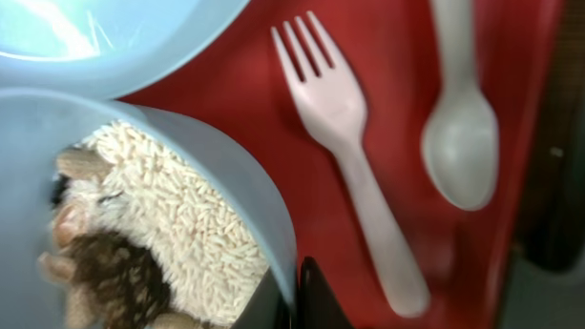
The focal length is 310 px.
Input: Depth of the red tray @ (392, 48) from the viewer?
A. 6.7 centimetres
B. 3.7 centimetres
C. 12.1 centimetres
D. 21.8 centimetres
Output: C
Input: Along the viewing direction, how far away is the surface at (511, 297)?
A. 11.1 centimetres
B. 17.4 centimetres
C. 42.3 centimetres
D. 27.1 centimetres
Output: B
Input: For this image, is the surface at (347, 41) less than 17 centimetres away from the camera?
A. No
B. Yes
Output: B
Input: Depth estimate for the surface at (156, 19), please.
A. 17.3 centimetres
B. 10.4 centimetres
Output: B
